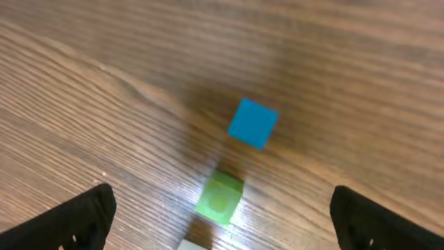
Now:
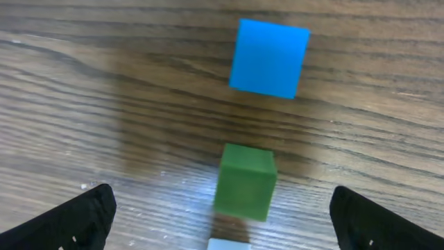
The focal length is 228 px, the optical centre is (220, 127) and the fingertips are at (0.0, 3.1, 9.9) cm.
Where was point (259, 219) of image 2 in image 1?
[224, 224]
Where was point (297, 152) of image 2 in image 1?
[261, 188]
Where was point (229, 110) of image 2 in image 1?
[223, 148]
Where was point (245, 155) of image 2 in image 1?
[225, 179]
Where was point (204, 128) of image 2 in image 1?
[204, 155]
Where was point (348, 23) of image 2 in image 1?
[306, 116]
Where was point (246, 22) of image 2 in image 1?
[245, 99]
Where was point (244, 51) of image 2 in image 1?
[241, 115]
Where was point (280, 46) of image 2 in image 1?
[261, 118]
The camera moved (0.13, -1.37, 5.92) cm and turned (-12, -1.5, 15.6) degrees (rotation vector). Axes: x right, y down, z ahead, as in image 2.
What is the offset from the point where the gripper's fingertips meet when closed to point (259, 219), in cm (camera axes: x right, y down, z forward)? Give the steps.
Same point in image 1: (224, 224)
Lens distortion: small
Without the rotation = (224, 224) rotated by (12, 1.5, -15.6) degrees = (248, 167)
Parallax in y = 167 - 219 = -52 px
Pixels from centre = 167 - 127 = 40 px
Depth = (focal length × move down - pixels from centre × move ahead) / parallax = (228 × (-1.37) - 40 × 5.92) / (-52) = (-312.36 - 236.8) / (-52) = -549.16 / (-52) = 10.6 cm
Right of the camera = (x - centre x) × depth / focal length = (259 - 220) × 10.6 / 228 = 1.8 cm
Down from the camera = (y - centre y) × depth / focal length = (219 - 127) × 10.6 / 228 = 4.3 cm
Offset = (right, down, depth) - fingertips = (1.8, 4.3, 10.6) - (0.0, 3.1, 9.9) = (1.8, 1.2, 0.7) cm
Between the fingers? maybe
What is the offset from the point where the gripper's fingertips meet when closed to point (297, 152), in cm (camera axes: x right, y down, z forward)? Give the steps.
Same point in image 1: (261, 188)
Lens distortion: small
Without the rotation = (261, 188) rotated by (12, 1.5, -15.6) degrees = (274, 126)
Parallax in y = 126 - 152 = -26 px
Pixels from centre = 126 - 127 = -1 px
Depth = (focal length × move down - pixels from centre × move ahead) / parallax = (228 × (-1.37) - (-1) × 5.92) / (-26) = (-312.36 - (-5.92)) / (-26) = -306.44 / (-26) = 11.8 cm
Right of the camera = (x - centre x) × depth / focal length = (297 - 220) × 11.8 / 228 = 4.0 cm
Down from the camera = (y - centre y) × depth / focal length = (152 - 127) × 11.8 / 228 = 1.3 cm
Offset = (right, down, depth) - fingertips = (4.0, 1.3, 11.8) - (0.0, 3.1, 9.9) = (4.0, -1.8, 1.9) cm
Between the fingers? no
